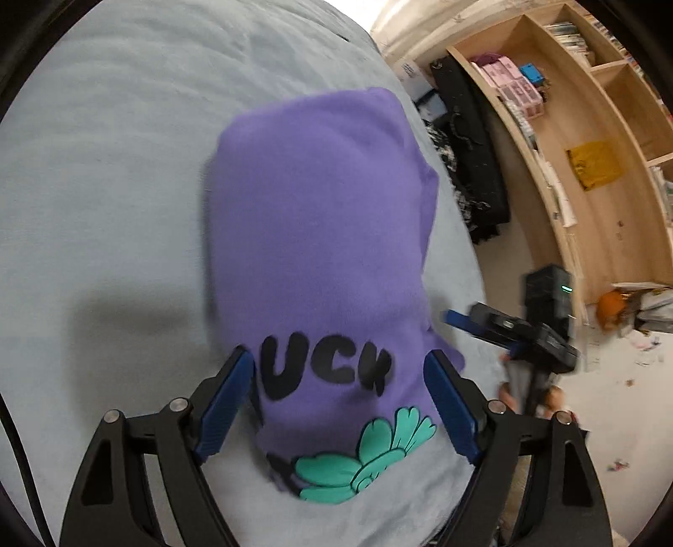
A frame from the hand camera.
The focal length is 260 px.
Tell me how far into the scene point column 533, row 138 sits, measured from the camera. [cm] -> Estimated at 58.5 cm.
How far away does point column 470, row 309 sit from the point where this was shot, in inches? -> 8.2 in, roughly.
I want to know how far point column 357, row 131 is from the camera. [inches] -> Roughly 6.0 in from the viewpoint.
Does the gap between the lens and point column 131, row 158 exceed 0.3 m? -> No
